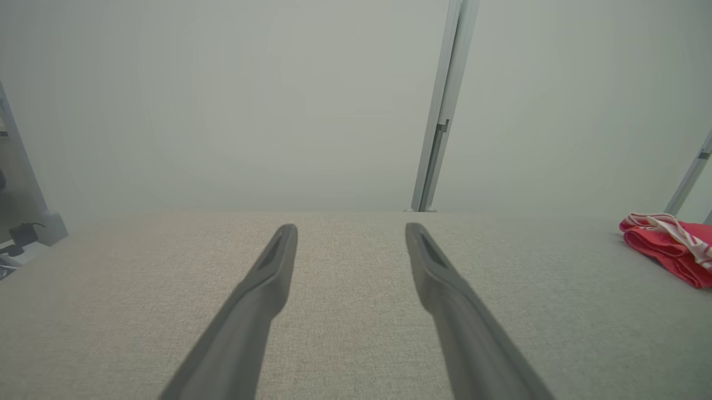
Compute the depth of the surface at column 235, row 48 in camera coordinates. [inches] about 22.4 inches
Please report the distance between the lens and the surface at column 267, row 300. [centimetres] about 7.5 centimetres
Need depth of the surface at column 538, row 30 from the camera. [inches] about 25.0 inches
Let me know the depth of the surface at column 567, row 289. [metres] about 0.314 metres
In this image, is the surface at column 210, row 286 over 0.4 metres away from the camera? no
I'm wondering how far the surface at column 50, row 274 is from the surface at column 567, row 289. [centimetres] about 58.9 centimetres
